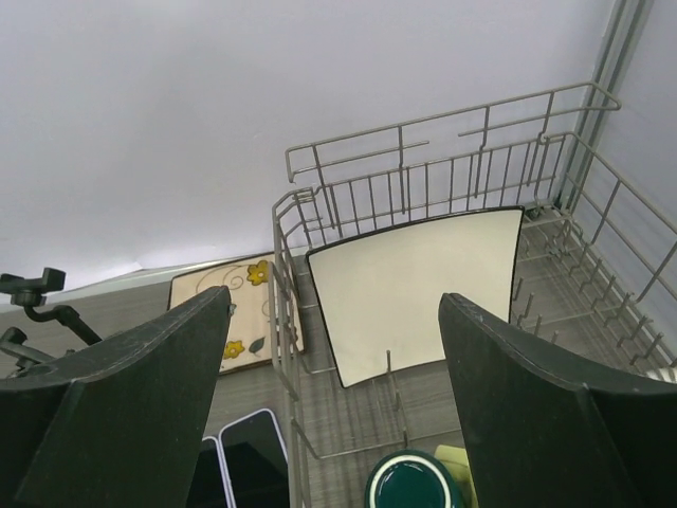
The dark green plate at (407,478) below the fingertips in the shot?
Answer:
yes
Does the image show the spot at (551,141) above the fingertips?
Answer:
yes
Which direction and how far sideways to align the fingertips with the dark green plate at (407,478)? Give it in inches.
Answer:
2.4 in to the right
